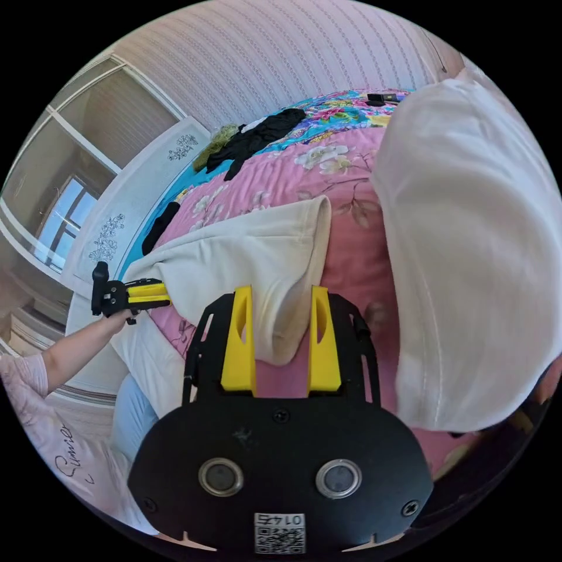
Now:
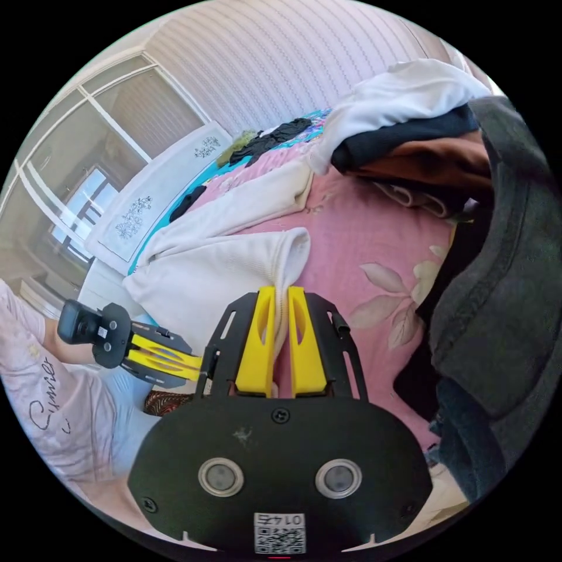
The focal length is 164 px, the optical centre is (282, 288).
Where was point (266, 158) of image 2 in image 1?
[253, 169]
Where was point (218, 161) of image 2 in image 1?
[195, 164]
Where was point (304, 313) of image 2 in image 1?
moved
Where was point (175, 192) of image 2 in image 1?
[150, 205]
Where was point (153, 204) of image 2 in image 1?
[125, 222]
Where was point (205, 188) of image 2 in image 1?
[178, 206]
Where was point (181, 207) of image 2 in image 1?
[153, 233]
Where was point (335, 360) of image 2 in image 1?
on the gripper
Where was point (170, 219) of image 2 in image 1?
[143, 249]
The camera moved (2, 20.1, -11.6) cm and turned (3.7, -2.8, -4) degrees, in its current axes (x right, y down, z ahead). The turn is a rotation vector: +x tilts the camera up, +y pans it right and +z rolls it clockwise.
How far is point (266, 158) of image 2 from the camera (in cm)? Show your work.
Match in image 1: (253, 169)
Lens distortion: too large to triangulate
Depth by eye ≈ 53.9 cm
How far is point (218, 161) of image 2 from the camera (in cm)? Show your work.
Match in image 1: (195, 164)
Lens distortion: too large to triangulate
Depth by eye ≈ 103.0 cm
